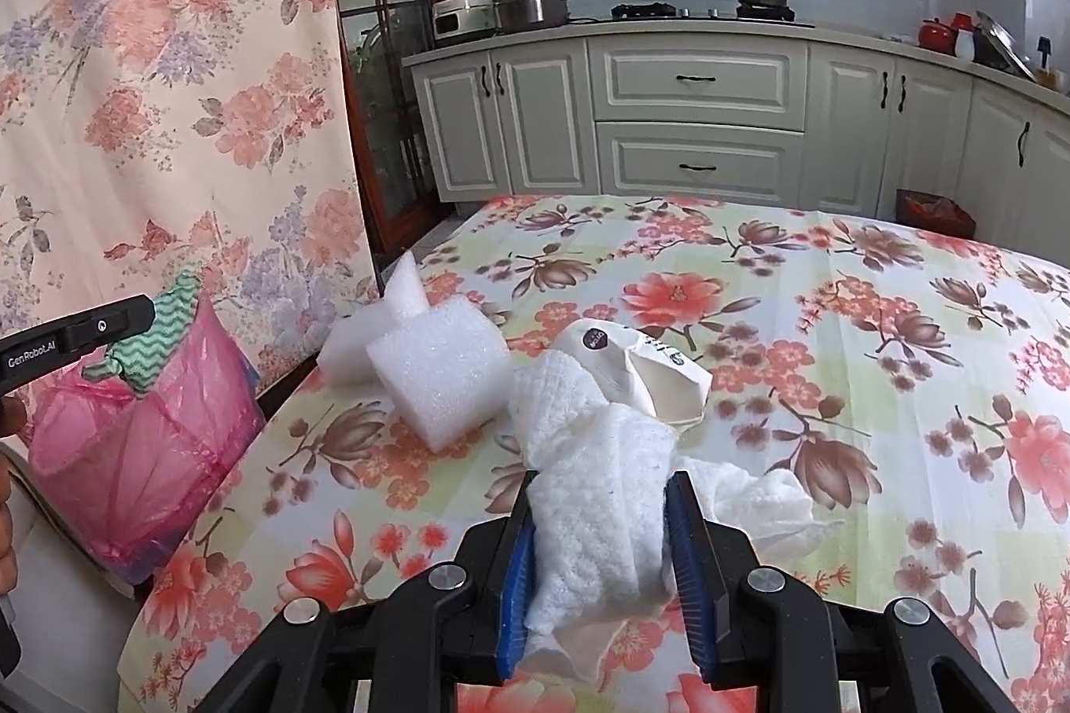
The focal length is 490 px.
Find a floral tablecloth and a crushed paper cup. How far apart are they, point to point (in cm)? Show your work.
Floral tablecloth: at (955, 438), depth ≈ 23.0 cm
Crushed paper cup: at (640, 369), depth ≈ 24.1 cm
Gap in the image plane ≈ 19.4 cm
Depth gap = 24.1 - 23.0 = 1.1 cm
Total distance = √(gap in the image plane² + depth gap²) = √(19.4² + 1.1²) = 19.4 cm
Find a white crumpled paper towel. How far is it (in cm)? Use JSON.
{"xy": [601, 480], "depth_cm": 10.0}
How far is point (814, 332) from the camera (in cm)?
31.2
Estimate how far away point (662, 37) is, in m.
1.314
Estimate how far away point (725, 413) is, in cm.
26.6
